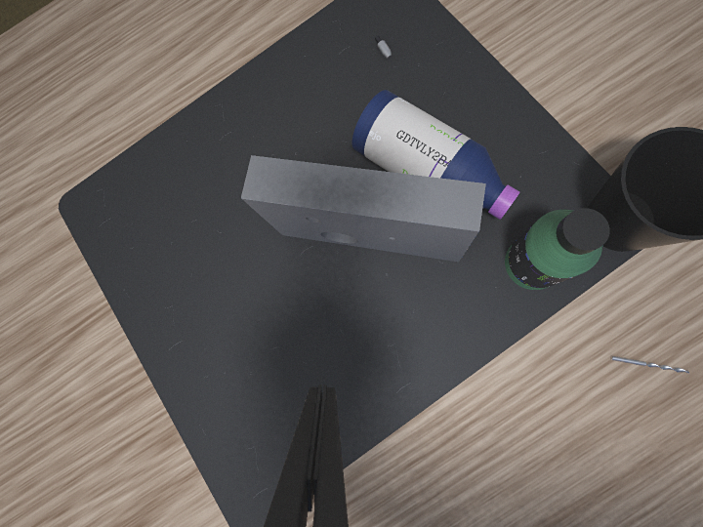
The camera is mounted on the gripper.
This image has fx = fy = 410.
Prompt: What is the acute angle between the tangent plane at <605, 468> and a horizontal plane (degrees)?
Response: 0

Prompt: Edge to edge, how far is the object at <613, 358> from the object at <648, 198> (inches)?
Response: 3.8

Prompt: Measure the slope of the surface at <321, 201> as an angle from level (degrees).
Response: 0

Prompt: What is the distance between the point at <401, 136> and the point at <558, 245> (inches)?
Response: 6.4

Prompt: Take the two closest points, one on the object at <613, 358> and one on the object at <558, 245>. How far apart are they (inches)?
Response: 3.1

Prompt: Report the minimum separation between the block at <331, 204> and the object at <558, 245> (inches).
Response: 1.7

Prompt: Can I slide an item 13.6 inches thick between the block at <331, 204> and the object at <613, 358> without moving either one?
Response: No.

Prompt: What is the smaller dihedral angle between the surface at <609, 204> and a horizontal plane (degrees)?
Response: 82

